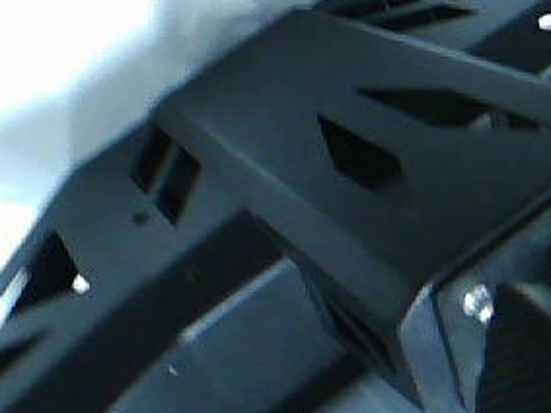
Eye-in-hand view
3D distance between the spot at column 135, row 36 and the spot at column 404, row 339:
213 millimeters
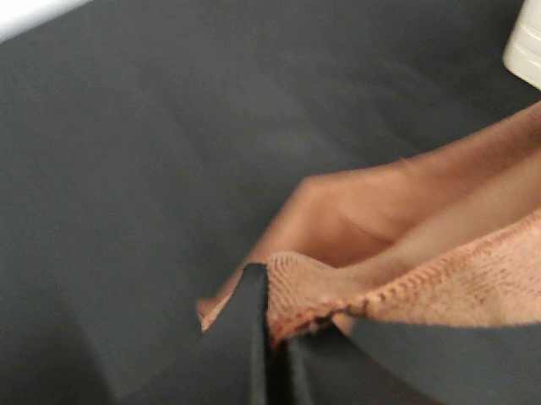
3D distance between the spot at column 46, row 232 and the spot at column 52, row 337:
126 millimeters
